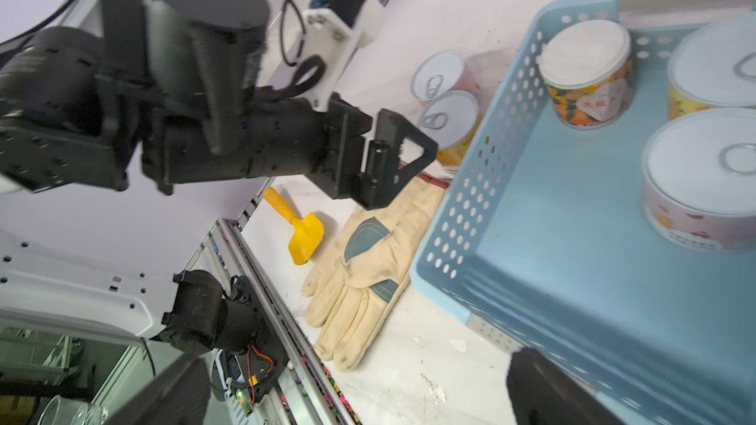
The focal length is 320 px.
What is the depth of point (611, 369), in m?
0.241
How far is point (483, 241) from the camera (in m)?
0.342
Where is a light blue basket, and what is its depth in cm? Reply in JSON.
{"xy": [687, 332], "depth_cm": 22.5}
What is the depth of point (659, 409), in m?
0.213
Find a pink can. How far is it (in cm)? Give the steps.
Pixel: (732, 163)
Edge pixels: (729, 108), (735, 249)
Span in pixels = √((735 - 729)² + (249 - 108)²) = 141 px
Real span ≈ 8.9 cm
Distance from the camera = focal length · real span / span in pixels = 320 · 8.9 / 141 = 20.2 cm
